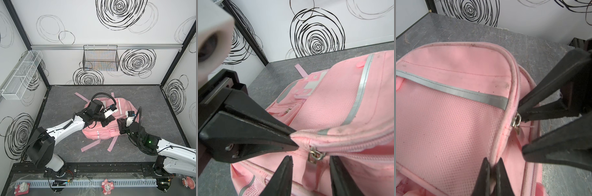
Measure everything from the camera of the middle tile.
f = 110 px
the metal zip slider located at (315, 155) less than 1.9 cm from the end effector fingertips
yes
